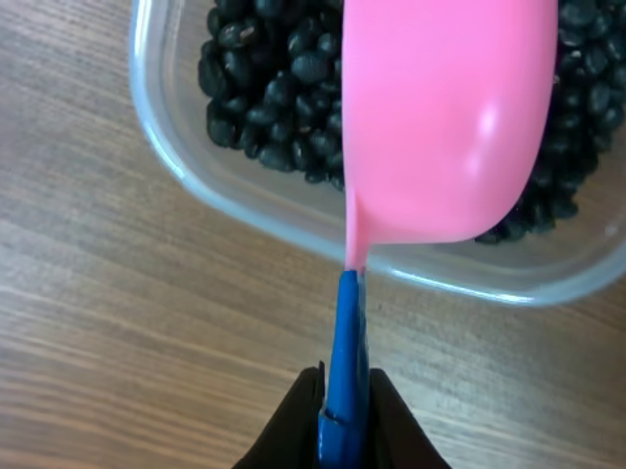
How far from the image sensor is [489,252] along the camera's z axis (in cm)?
14.3

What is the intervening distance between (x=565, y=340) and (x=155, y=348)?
21.8 centimetres

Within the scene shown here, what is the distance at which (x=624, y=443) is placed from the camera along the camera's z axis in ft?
0.788

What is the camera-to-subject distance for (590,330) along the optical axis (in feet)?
0.705

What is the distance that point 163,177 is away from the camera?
7.67 inches

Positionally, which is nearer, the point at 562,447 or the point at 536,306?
the point at 536,306

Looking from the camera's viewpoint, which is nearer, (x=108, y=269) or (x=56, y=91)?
(x=56, y=91)

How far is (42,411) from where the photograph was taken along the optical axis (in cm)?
24.1

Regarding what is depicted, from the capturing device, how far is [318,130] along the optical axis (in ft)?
0.480

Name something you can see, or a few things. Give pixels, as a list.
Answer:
- pink scoop (446, 117)

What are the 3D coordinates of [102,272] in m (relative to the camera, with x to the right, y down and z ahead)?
(-0.101, 0.019, 0.212)

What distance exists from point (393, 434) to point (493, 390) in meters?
0.197

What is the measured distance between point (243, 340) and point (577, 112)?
7.09 inches

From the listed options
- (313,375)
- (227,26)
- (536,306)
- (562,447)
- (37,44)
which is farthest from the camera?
(562,447)

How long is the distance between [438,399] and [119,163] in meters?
0.203

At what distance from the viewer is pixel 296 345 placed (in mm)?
223

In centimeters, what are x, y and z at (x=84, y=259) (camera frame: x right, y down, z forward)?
(-10.9, 1.2, 21.0)

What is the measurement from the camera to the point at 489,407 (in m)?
0.233
